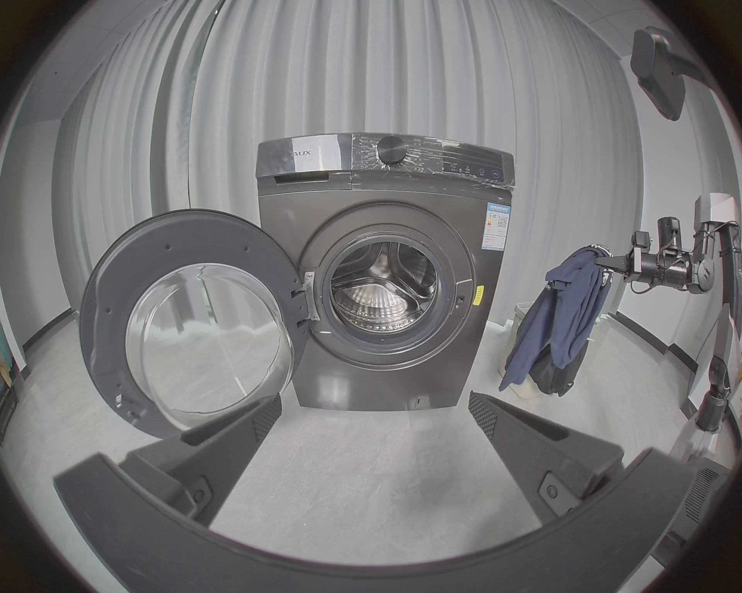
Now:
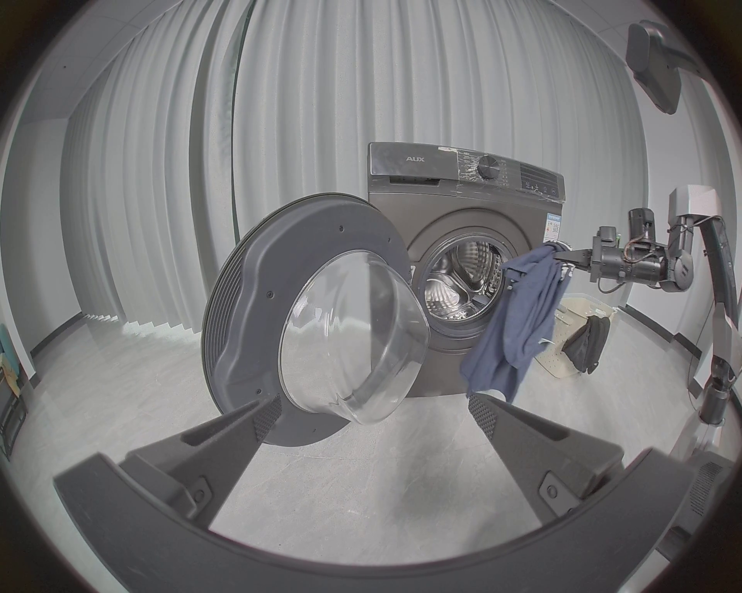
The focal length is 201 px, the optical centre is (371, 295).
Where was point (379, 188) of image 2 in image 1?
[266, 190]
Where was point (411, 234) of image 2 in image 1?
[304, 237]
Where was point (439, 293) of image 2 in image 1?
[381, 299]
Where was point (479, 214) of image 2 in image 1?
[387, 209]
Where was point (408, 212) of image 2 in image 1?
[298, 214]
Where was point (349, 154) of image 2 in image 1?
hidden
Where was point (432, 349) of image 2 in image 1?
[350, 363]
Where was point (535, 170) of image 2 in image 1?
[468, 148]
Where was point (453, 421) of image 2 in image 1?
[382, 441]
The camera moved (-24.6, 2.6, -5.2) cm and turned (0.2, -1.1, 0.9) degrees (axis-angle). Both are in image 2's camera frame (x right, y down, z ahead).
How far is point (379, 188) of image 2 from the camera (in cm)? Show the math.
In image 1: (266, 190)
Lens distortion: too large to triangulate
Depth ≈ 44.0 cm
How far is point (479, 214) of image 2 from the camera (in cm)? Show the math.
In image 1: (387, 209)
Lens distortion: too large to triangulate
Depth ≈ 46.7 cm
